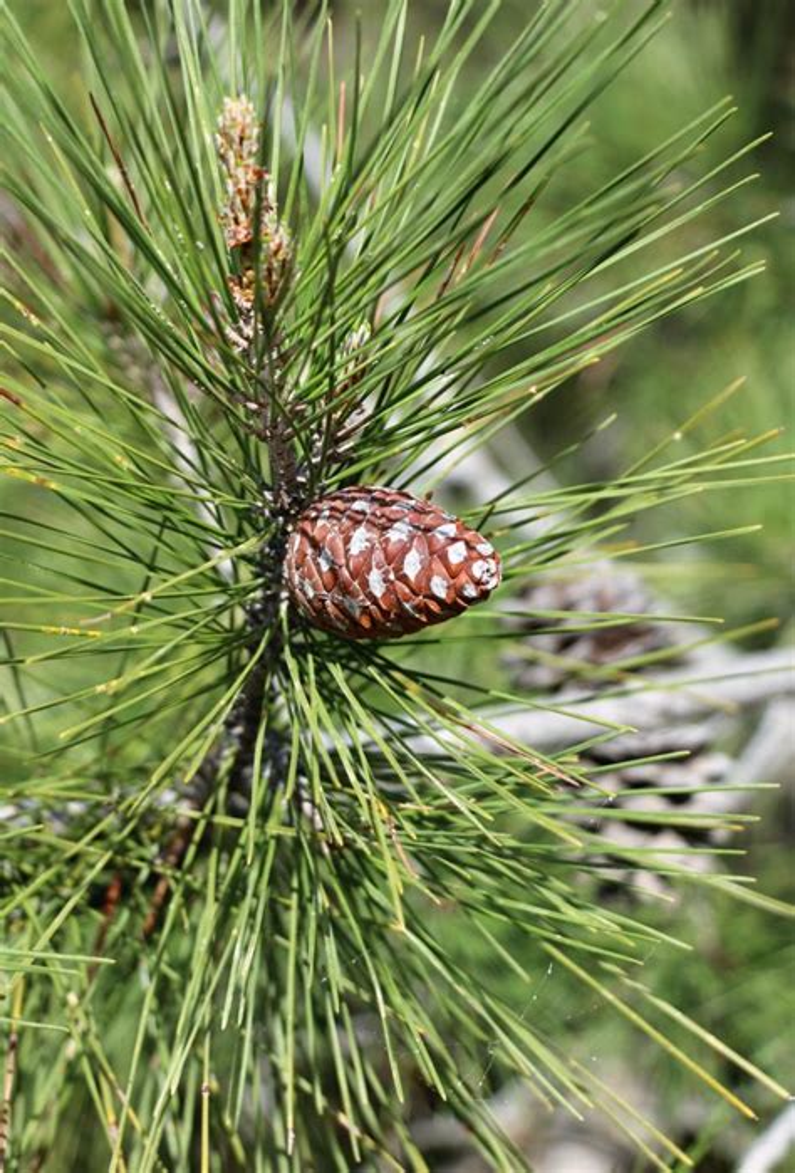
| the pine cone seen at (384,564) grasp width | 0.05 m |
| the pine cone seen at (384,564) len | 0.07 m |
